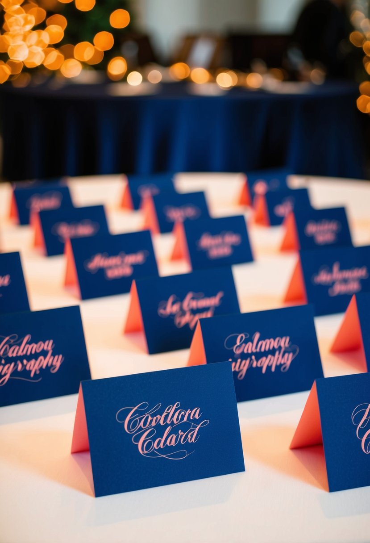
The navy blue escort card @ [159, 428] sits 20.9 inches from the camera.
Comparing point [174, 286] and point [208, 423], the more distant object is point [174, 286].
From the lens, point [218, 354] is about 23.9 inches away.
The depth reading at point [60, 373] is 24.4 inches.
